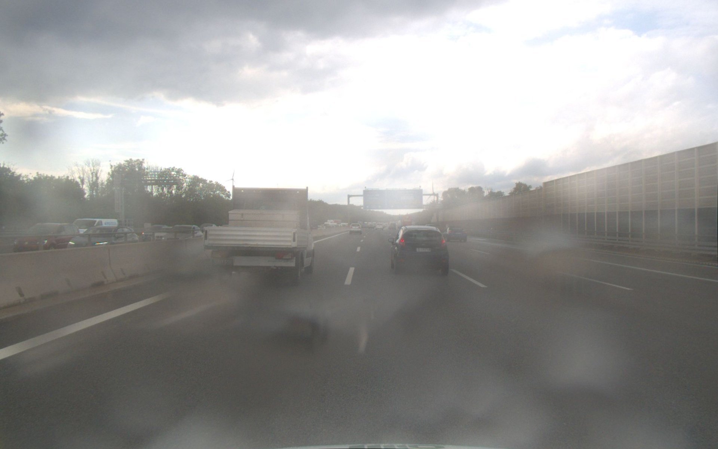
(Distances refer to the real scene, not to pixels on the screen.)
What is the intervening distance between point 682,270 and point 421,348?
18.5 metres

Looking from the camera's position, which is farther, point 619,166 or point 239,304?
point 619,166

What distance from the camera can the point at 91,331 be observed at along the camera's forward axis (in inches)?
332

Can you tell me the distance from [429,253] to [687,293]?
6.41m

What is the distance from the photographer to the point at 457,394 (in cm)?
555

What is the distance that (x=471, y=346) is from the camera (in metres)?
7.71

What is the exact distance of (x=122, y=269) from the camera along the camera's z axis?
14.5 meters

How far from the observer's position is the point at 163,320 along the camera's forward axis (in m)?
9.44

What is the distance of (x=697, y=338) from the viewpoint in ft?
28.3

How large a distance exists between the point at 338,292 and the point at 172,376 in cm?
777

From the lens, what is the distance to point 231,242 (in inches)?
462

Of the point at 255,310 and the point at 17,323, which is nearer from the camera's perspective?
the point at 17,323

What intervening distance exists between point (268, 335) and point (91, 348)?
7.28ft

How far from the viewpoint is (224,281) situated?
43.2ft

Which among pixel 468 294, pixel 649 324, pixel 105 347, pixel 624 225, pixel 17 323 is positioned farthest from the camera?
pixel 624 225

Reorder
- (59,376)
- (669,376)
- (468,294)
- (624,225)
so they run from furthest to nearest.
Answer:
(624,225) > (468,294) > (669,376) > (59,376)

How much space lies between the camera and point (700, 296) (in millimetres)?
13855

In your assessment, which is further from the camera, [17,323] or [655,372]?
[17,323]

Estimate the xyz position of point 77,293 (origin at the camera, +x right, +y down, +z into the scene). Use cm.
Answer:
(-574, 138, 1208)

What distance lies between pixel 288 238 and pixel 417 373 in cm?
605

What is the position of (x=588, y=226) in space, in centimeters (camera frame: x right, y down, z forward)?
(1753, 39, 4748)

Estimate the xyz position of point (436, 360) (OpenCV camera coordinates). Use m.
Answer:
(0.82, 1.52, 6.89)

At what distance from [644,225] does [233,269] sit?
32237 mm
